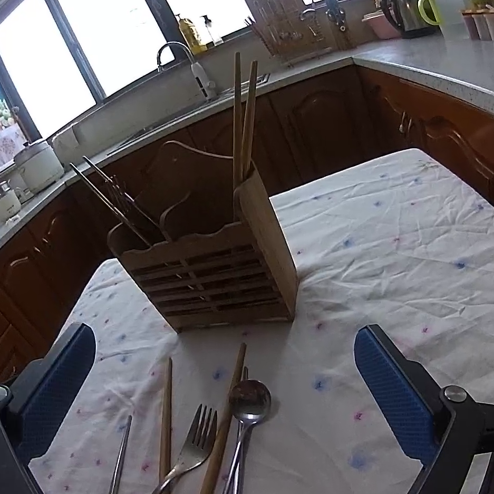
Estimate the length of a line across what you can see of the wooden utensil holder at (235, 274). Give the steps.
Physical size ≈ 15.4 cm
Edges: (147, 297), (284, 237)
Apparent size = √((284 - 147)² + (297 - 237)²) = 150 px
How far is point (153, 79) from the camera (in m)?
1.693
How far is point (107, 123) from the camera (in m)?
1.876
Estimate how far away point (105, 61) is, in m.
1.827
